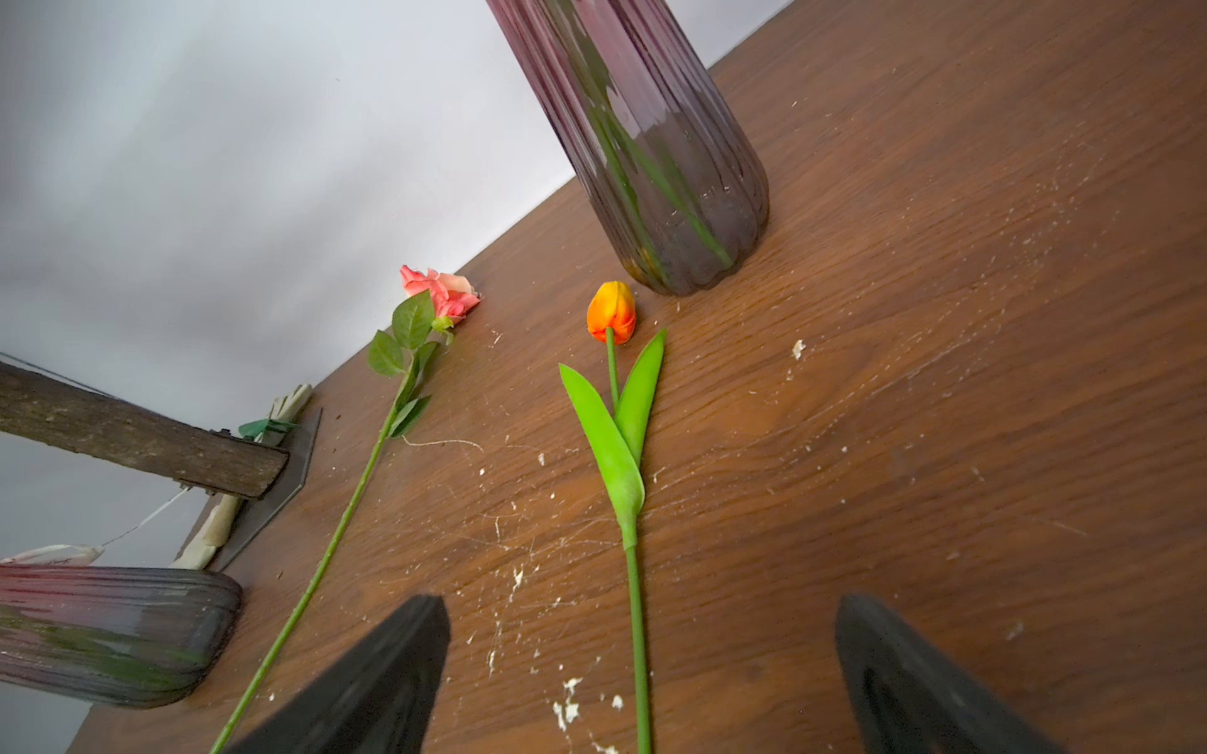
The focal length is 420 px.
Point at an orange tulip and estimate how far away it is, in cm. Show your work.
Position in the image: (613, 307)
Edges: (588, 312), (635, 312)
Apparent size = 635 − 588 = 47 px
Real size ≈ 3.2 cm
Distance from the camera = focal length × real size / apparent size = 420 × 3.2 / 47 = 28.6 cm
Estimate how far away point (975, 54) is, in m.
0.24
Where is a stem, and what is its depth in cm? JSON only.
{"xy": [630, 551], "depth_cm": 20.2}
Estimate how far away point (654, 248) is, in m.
0.25
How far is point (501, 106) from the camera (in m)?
0.47
